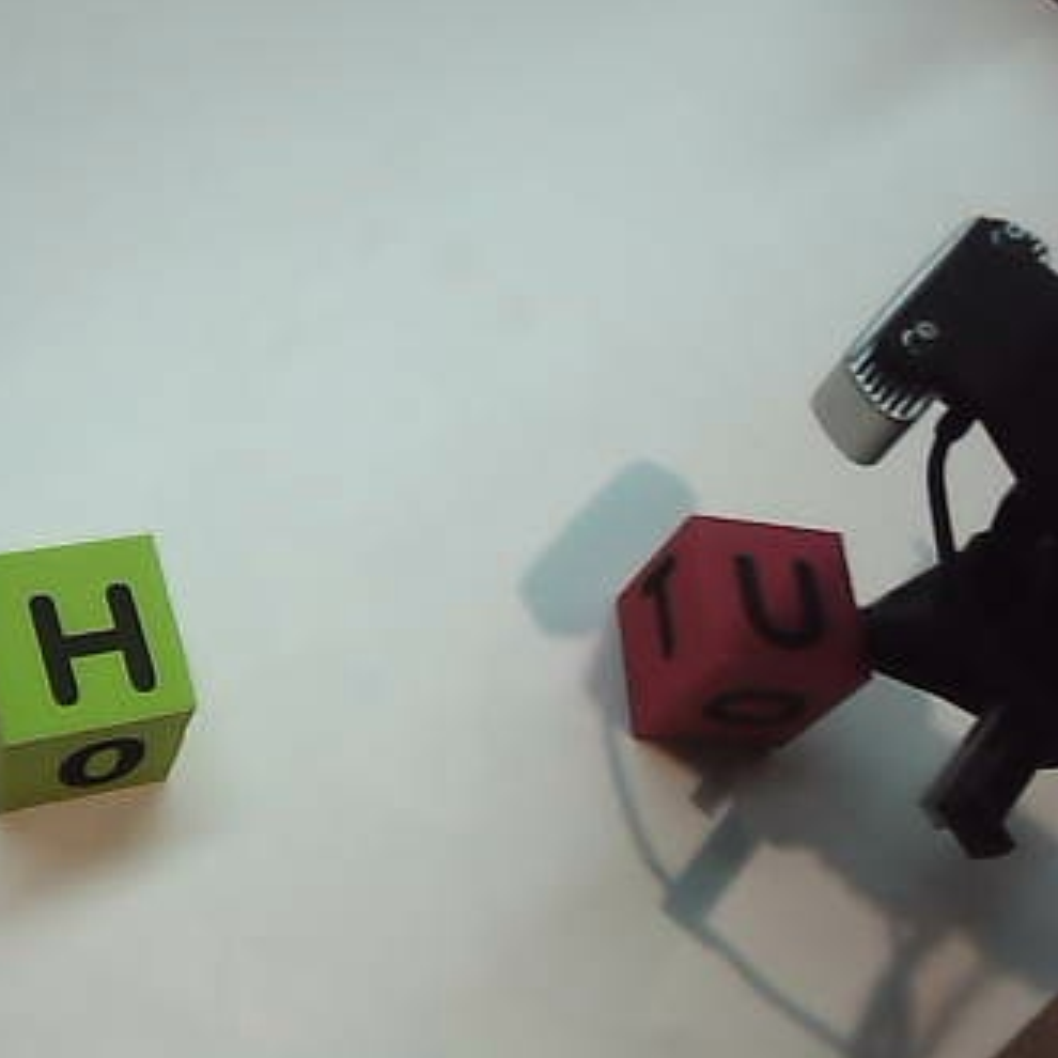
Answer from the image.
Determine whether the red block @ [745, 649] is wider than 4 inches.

no

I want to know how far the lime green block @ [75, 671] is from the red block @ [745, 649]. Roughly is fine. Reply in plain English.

I'd say 7 inches.

